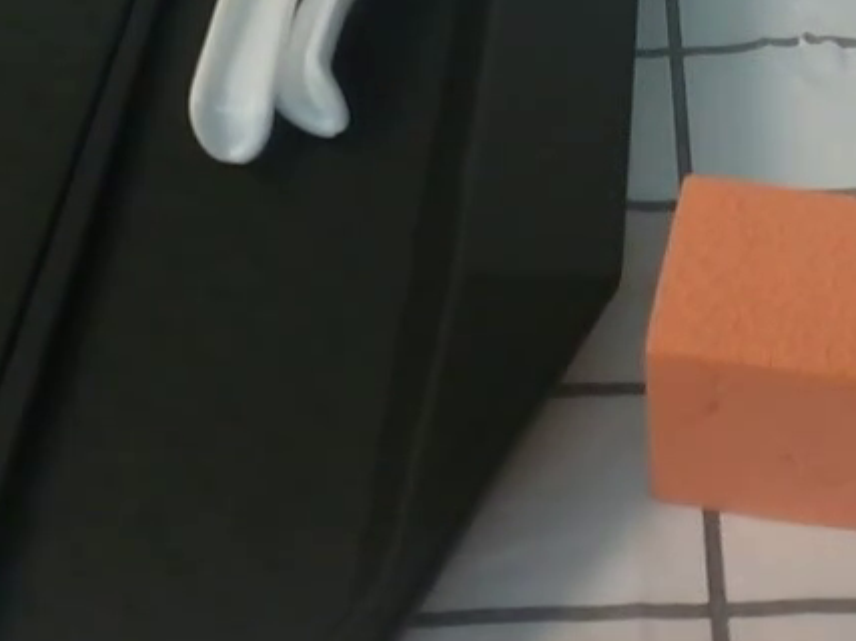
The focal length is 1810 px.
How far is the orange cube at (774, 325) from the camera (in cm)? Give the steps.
Physical size: about 4.3 cm
Endpoints: (754, 513), (790, 190)
Size in the image = sqrt((790 - 754)^2 + (513 - 190)^2) = 325 px
Distance = focal length * physical size / size in the image = 1810 * 4.3 / 325 = 23.9 cm
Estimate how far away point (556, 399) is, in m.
0.26
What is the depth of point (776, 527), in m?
0.24
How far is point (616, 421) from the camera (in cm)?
25.5
